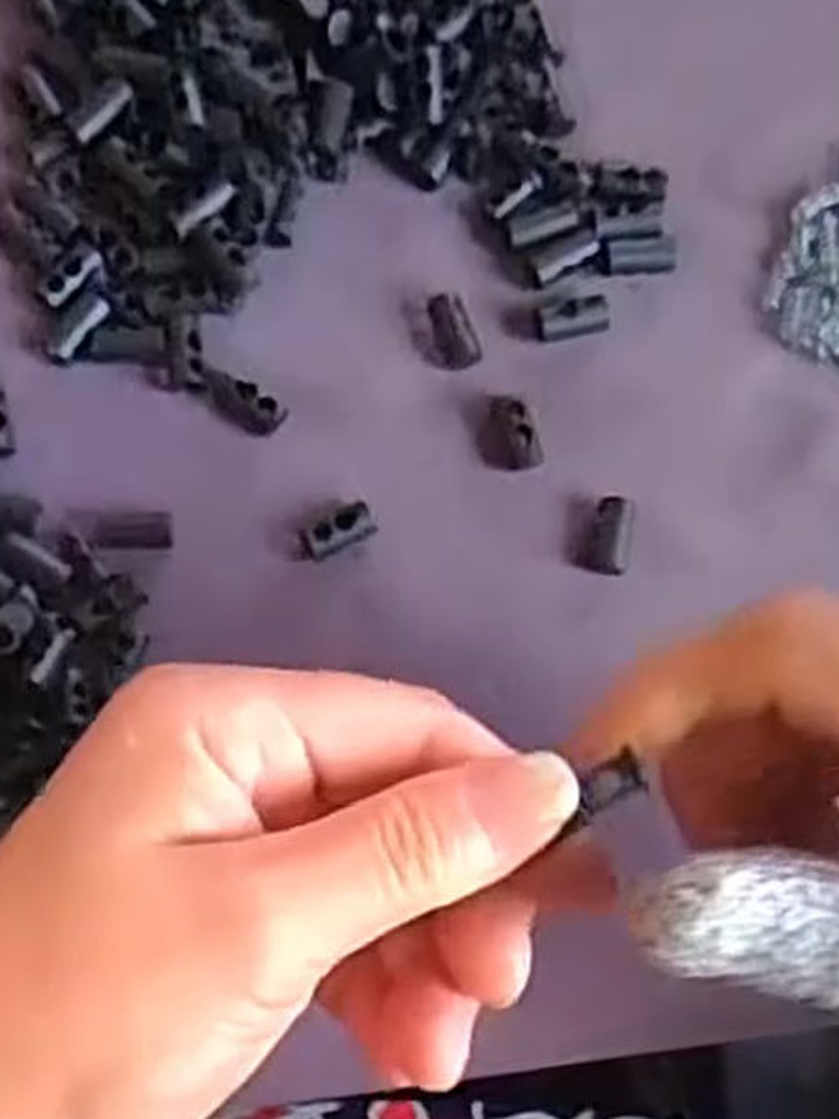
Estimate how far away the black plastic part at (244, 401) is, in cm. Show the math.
Edge pixels: (201, 372), (278, 429)
Real size: about 2.4 cm
Apparent size = sqrt((278 - 201)^2 + (429 - 372)^2) = 96 px
Focal length: about 1360 px
Depth = focal length * real size / apparent size = 1360 * 2.4 / 96 = 34.0 cm
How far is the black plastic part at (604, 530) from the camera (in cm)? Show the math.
Edge pixels: (605, 495), (605, 575)
Real size: about 2.0 cm
Apparent size = 575 - 495 = 80 px
Depth = focal length * real size / apparent size = 1360 * 2.0 / 80 = 34.0 cm
